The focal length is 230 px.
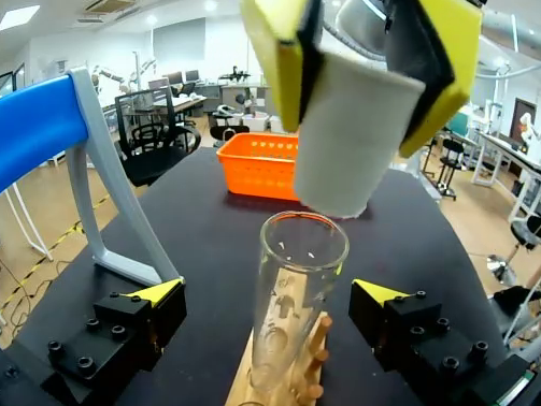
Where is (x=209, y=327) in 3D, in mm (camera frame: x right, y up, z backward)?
(-69, -141, -225)

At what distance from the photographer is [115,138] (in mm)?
3466

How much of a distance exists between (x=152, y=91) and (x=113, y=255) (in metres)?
1.508

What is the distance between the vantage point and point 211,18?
12.921ft

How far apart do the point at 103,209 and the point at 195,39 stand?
4811 mm

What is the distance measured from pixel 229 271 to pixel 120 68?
5881 mm

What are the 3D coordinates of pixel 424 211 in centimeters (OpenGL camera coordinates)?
(35.2, -2.0, -43.7)

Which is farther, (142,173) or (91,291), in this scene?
(142,173)

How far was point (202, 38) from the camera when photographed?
422.8 cm

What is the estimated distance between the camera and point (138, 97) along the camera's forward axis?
50.35 inches

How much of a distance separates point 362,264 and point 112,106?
10.892ft

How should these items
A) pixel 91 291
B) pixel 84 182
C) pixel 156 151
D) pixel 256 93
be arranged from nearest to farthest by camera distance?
1. pixel 84 182
2. pixel 91 291
3. pixel 156 151
4. pixel 256 93

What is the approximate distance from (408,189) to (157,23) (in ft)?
20.098

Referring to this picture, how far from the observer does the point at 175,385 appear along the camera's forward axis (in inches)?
6.26

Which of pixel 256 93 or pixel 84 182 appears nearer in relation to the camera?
pixel 84 182

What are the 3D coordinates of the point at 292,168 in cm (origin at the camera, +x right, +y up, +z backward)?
(3.8, 6.1, -39.8)

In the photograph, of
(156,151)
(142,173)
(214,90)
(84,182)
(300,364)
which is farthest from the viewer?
(214,90)

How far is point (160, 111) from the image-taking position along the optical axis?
1.541 meters

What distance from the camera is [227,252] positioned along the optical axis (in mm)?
328

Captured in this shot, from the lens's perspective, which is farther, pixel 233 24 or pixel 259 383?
pixel 233 24

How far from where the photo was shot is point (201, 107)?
4.836 metres

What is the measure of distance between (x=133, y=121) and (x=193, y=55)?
4412mm

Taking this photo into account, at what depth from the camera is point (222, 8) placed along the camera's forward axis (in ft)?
11.019
